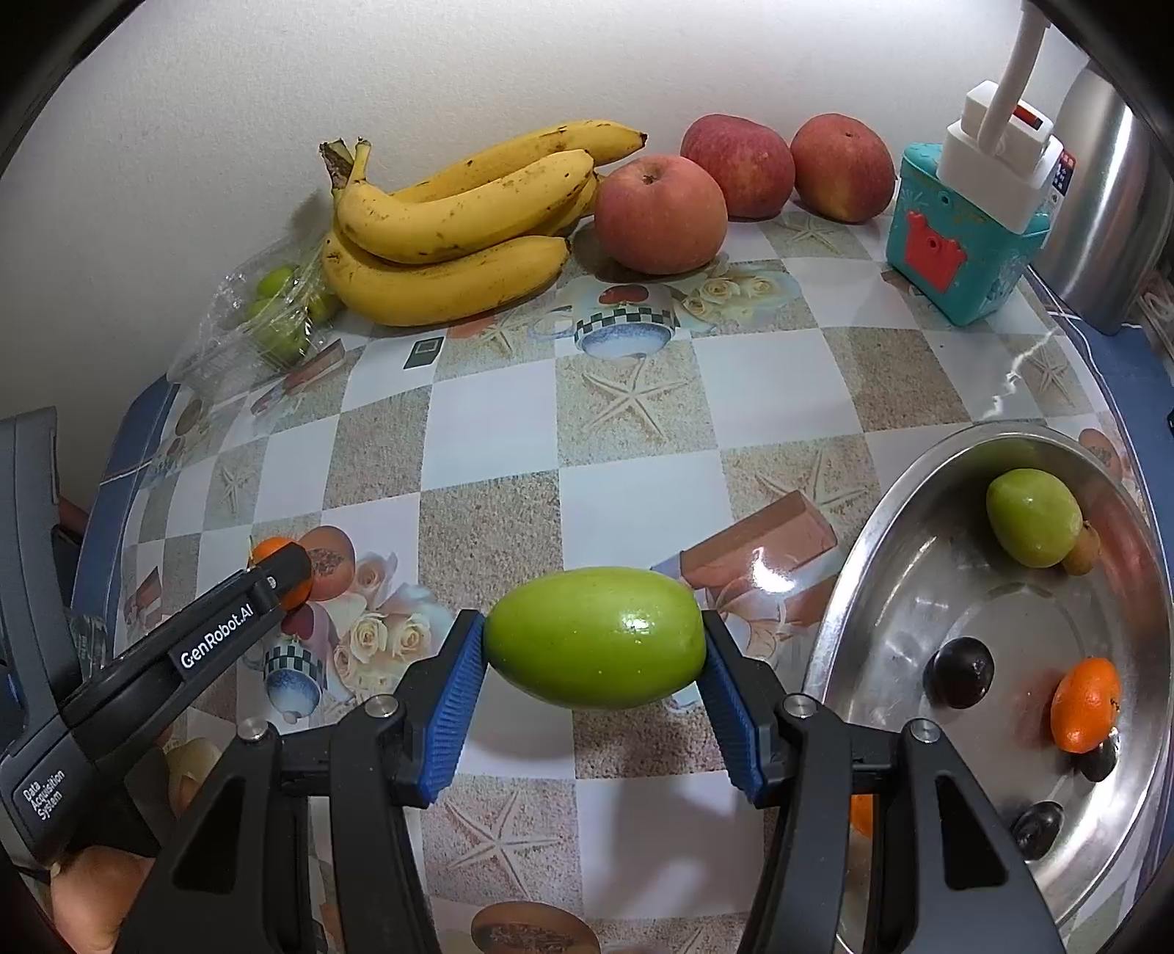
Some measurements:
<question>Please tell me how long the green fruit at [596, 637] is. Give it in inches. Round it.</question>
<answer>Looks like 2 inches.</answer>
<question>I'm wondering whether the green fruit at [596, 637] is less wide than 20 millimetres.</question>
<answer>no</answer>
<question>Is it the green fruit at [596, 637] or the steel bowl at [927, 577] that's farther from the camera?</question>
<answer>The more distant is the steel bowl.</answer>
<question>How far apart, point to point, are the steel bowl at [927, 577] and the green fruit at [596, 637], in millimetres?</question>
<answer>My estimate is 138 millimetres.</answer>
